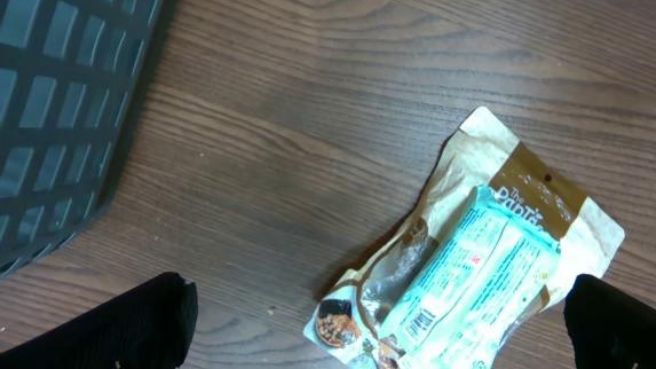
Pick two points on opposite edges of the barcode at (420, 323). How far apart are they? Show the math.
Physical size ≈ 2.1 cm
Opposite edges: (412, 335), (429, 312)
Size in the image = √((429 - 412)² + (335 - 312)²) = 29 px
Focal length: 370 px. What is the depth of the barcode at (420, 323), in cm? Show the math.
Distance from the camera = focal length × physical size / size in the image = 370 × 2.1 / 29 = 26.8 cm
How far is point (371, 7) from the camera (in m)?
0.29
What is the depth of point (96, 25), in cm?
19.6
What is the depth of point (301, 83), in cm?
29.5
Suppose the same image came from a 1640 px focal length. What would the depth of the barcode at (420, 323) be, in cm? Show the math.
Distance from the camera = focal length × physical size / size in the image = 1640 × 2.1 / 29 = 118.8 cm
